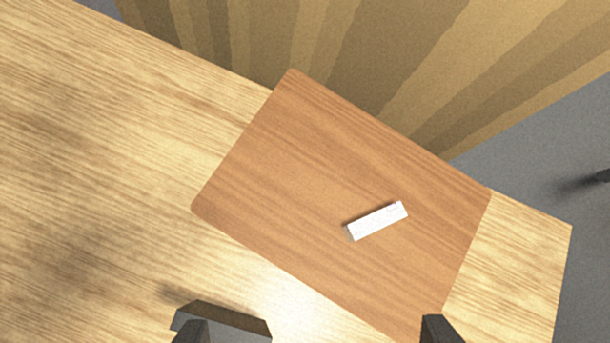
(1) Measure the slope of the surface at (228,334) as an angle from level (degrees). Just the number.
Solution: 0
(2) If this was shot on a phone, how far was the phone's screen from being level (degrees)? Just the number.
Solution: 18
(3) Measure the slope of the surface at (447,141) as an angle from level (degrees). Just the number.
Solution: 90
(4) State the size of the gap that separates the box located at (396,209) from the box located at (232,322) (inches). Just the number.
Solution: 7.0
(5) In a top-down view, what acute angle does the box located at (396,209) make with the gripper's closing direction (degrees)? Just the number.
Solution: 24
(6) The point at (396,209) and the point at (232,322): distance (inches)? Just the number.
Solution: 12.4
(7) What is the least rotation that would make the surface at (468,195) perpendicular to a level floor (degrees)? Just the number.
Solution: 90
